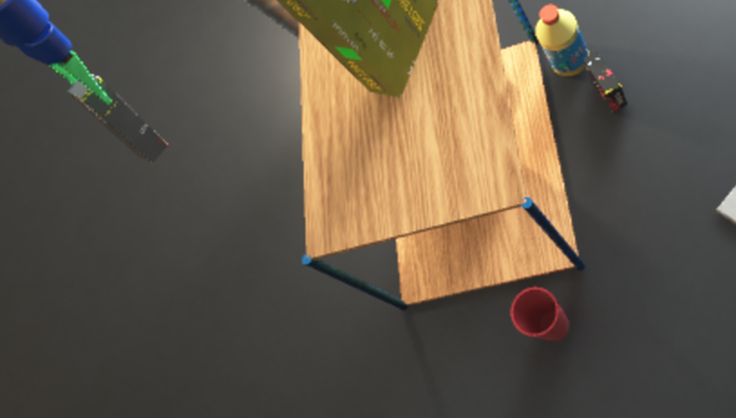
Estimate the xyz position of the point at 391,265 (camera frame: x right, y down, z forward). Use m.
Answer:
(0.045, 0.097, 1.277)

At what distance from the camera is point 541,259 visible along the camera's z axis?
3.742 feet

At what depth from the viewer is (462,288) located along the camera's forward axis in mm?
1190

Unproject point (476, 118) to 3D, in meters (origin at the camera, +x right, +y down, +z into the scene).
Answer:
(0.143, -0.118, 0.932)

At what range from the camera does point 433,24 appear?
3.331 feet

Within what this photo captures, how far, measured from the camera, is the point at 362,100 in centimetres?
103.0

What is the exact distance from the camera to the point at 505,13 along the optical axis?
4.380ft

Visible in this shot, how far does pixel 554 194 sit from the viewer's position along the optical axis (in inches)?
45.86

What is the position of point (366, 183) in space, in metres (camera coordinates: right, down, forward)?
(0.001, -0.034, 0.980)

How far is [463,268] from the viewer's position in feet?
3.937

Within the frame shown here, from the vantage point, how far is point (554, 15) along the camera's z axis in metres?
1.110

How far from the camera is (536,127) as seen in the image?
47.99 inches
